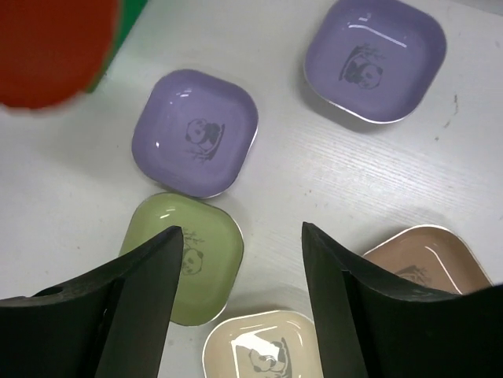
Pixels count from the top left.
**Question:** relative to the lavender plate at 376,53, is the pale green plate at 214,247 down or up in the photo
**Answer:** down

**Question:** Horizontally, relative to the lavender plate at 376,53, is the pale green plate at 214,247 left or right in the picture?
**Answer:** left

